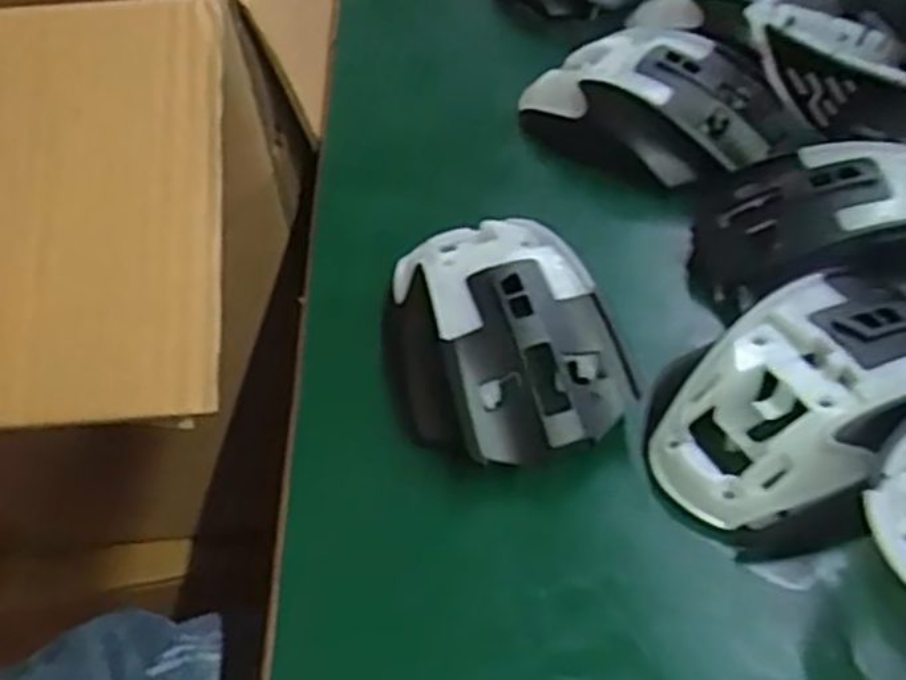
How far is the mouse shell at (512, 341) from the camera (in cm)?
30.4
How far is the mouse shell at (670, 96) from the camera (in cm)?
39.3
